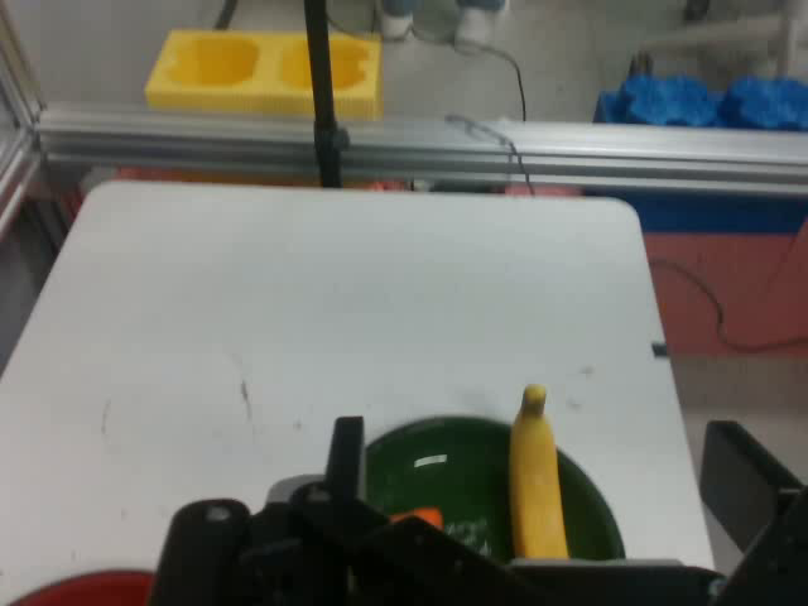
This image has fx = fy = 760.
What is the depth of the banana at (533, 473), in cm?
56.2
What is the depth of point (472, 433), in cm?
61.2
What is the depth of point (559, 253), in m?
0.772
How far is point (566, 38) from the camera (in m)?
2.685
